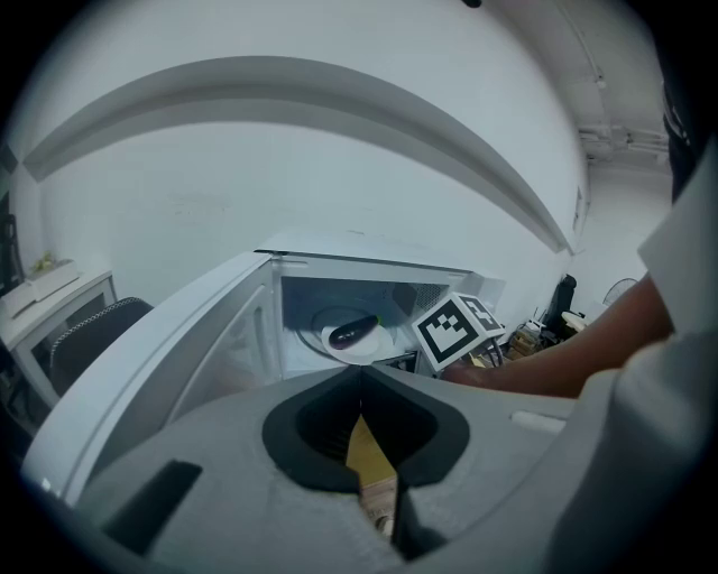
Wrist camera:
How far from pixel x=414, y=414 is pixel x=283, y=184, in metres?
Around 0.653 m.
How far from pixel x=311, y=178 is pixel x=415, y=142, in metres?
Around 0.446 m.
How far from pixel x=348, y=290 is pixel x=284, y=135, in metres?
Around 0.567 m.
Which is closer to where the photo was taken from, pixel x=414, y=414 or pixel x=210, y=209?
Pixel x=414, y=414.
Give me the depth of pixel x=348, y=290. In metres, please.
Around 0.513 m.
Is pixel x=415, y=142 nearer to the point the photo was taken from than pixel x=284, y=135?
No.
